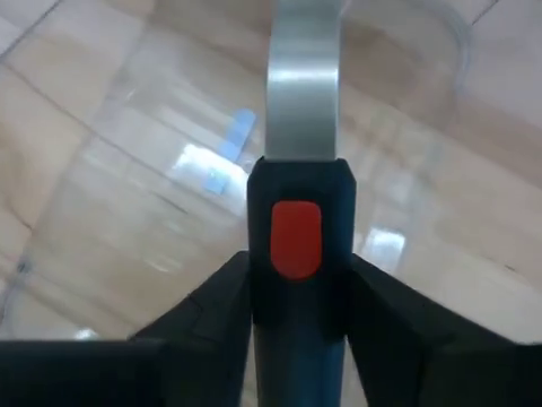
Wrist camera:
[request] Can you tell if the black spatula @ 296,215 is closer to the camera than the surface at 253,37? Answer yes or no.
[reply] Yes.
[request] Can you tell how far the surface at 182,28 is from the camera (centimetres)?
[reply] 16.9 cm.
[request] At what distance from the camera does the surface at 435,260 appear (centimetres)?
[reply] 16.0 cm.
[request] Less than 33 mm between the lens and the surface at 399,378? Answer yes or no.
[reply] No.
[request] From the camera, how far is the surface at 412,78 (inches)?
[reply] 6.7 in.
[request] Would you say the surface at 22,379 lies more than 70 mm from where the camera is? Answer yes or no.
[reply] No.
